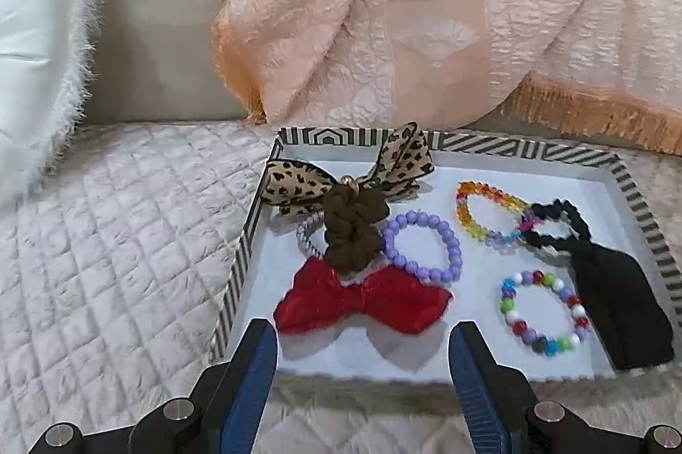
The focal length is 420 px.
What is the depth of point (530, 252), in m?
0.32
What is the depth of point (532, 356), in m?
0.26
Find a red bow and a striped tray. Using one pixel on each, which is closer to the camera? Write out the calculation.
Red bow: at (390, 296), depth ~ 26.3 cm
Striped tray: at (587, 176), depth ~ 37.8 cm
Depths: 26.3 < 37.8
Closer: red bow
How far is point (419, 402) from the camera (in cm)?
24.1
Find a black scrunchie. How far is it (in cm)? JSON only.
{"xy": [621, 305], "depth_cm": 25.2}
